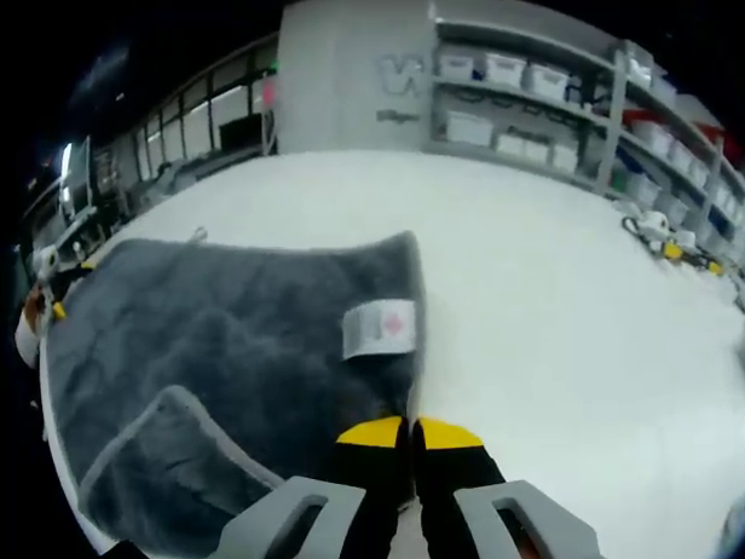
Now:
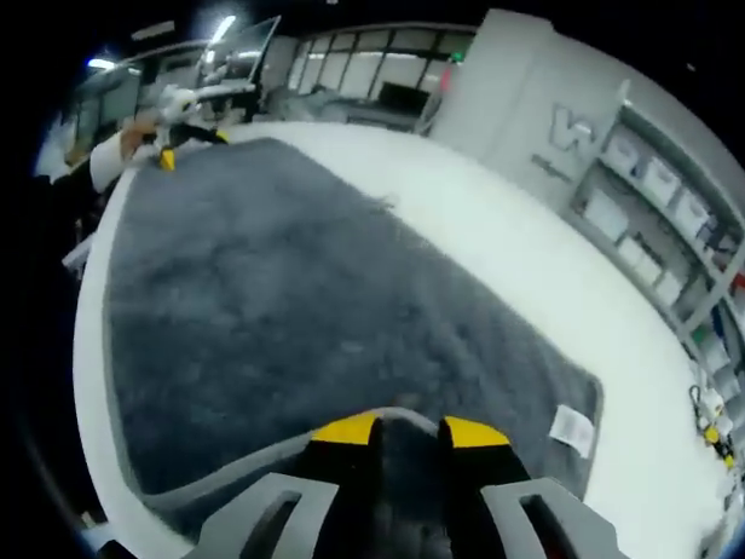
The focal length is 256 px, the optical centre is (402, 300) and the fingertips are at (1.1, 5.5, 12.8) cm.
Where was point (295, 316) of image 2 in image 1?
[131, 363]
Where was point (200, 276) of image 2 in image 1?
[88, 371]
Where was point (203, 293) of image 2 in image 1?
[90, 380]
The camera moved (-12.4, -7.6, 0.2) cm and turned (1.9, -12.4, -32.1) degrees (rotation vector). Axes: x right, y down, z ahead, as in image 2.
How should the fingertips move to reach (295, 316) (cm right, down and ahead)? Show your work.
In image 1: (131, 363)
Lens distortion: too large to triangulate
Depth ≈ 15.7 cm
Right of the camera ≈ -7.0 cm
Down from the camera ≈ 1.0 cm
Offset = (right, down, depth) - fingertips = (-7.0, 1.0, 15.7) - (1.1, 5.5, 12.8) = (-8.1, -4.5, 2.9) cm
Between the fingers? no
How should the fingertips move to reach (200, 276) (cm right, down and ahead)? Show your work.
In image 1: (88, 371)
Lens distortion: too large to triangulate
Depth ≈ 14.7 cm
Right of the camera ≈ -15.2 cm
Down from the camera ≈ -1.8 cm
Offset = (right, down, depth) - fingertips = (-15.2, -1.8, 14.7) - (1.1, 5.5, 12.8) = (-16.3, -7.3, 1.9) cm
Between the fingers? no
